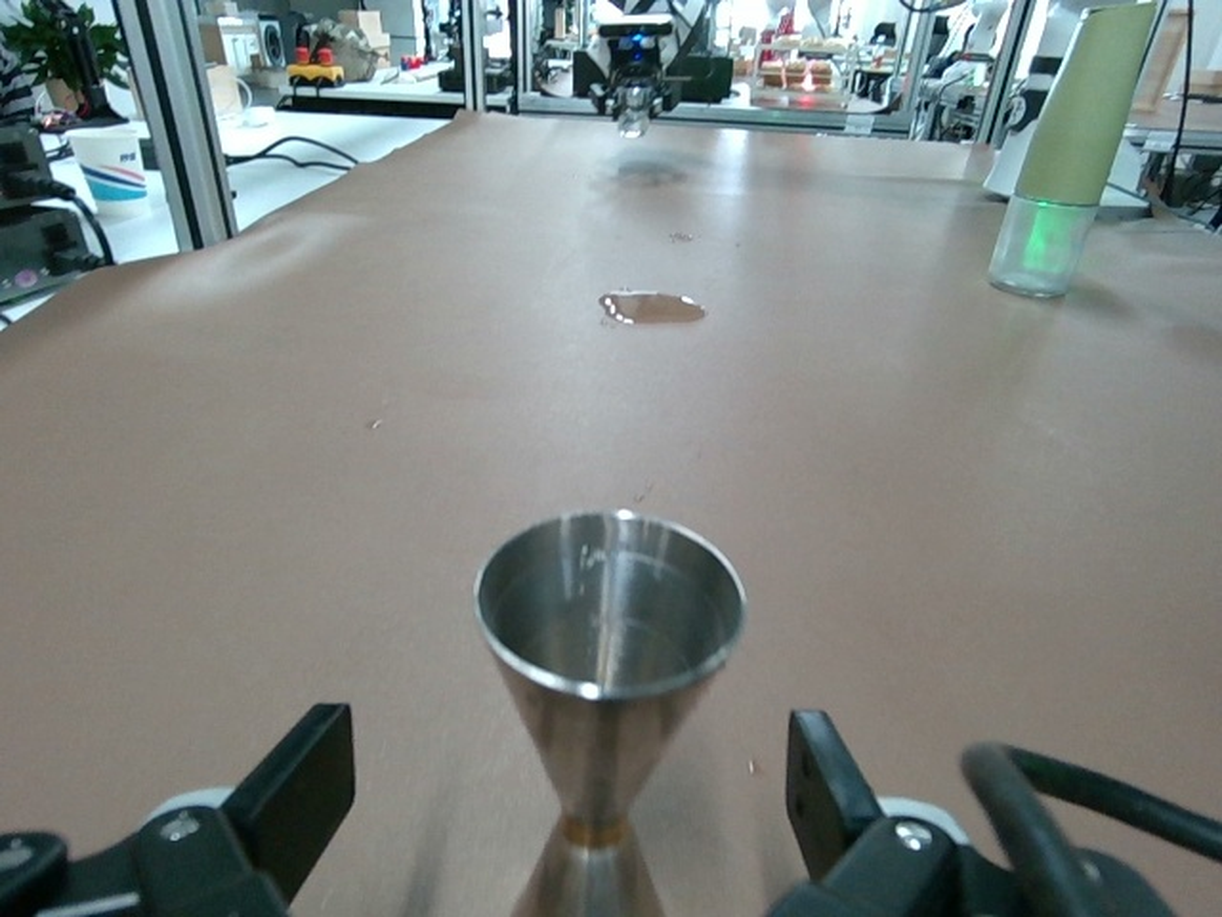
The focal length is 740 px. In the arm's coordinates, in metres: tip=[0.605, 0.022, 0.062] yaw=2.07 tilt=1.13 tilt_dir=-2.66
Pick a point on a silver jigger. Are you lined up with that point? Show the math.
Silver jigger: pixel (608, 612)
Where the gripper would land if lowered vertically: (570, 746)
Gap right in the picture ≈ 0.008 m
Gap up in the picture ≈ 0.004 m
Picture right, in the arm's axes = (cos(yaw), sin(yaw)) = (cos(2.07), sin(2.07)) = (-0.479, 0.878)
Picture up, in the arm's axes = (-sin(yaw), cos(yaw)) = (-0.878, -0.479)
Move = gap right × picture right + gap up × picture up = 0.008 × (-0.479, 0.878) + 0.004 × (-0.878, -0.479) = (-0.007, 0.005) m
New position = tip + move = (0.605, 0.022) + (-0.007, 0.005) = (0.598, 0.027) m
Distance to move = √((-0.007)² + 0.005²) = 0.009 m
Lined up (within 0.02 m)? 0.009 < 0.02, so yes
